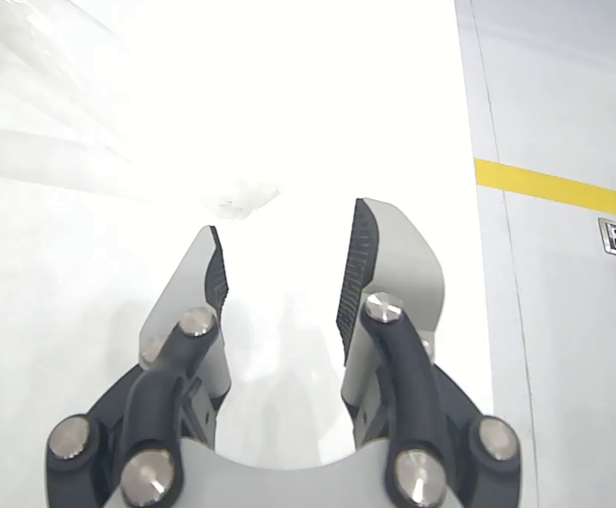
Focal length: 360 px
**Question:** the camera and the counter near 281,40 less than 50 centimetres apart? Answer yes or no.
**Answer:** Yes.

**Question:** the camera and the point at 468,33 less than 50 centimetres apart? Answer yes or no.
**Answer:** No.

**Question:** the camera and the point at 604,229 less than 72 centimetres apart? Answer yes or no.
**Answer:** No.

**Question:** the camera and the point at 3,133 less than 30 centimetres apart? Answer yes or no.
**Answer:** Yes.

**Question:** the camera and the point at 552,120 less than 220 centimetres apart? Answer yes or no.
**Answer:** Yes.

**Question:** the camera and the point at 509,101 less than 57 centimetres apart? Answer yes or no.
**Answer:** No.

